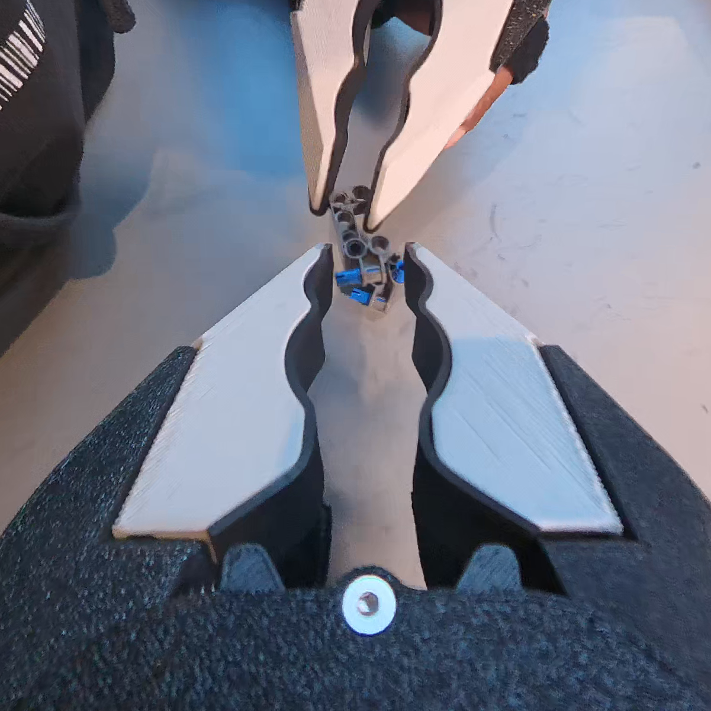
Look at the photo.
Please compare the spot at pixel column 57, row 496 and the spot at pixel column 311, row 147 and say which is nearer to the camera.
the spot at pixel column 57, row 496

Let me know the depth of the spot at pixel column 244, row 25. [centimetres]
23.6 cm

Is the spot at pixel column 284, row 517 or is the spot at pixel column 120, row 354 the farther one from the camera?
the spot at pixel column 120, row 354

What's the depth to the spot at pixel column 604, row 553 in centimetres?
6.3 cm

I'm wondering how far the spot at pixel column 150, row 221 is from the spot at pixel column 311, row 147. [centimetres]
8.4 cm

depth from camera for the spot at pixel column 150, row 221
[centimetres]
19.9 cm

